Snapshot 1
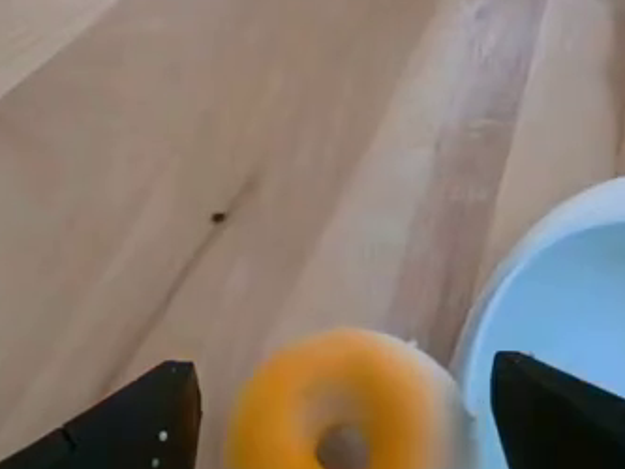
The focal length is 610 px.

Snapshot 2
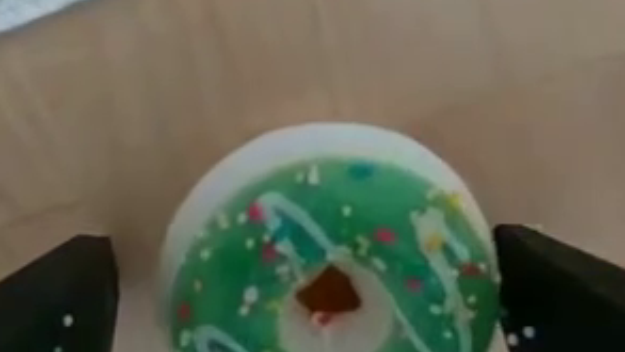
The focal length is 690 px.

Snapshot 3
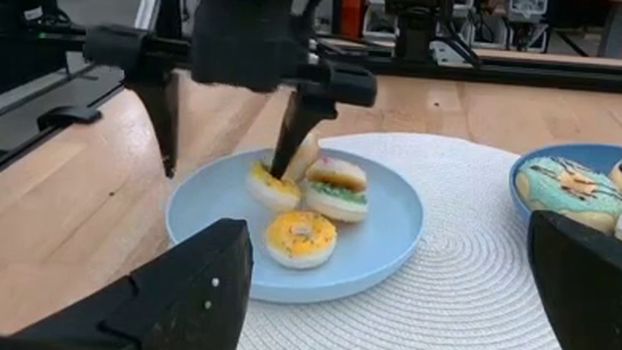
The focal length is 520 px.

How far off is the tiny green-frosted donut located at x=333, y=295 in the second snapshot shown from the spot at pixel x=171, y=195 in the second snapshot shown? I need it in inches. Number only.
1.1
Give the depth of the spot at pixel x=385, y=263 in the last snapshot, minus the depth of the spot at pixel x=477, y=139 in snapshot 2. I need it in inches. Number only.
8.9
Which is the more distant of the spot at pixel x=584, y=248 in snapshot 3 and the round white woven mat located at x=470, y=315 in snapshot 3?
round white woven mat located at x=470, y=315 in snapshot 3
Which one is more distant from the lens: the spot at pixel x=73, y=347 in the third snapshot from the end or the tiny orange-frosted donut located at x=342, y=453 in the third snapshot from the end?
spot at pixel x=73, y=347 in the third snapshot from the end
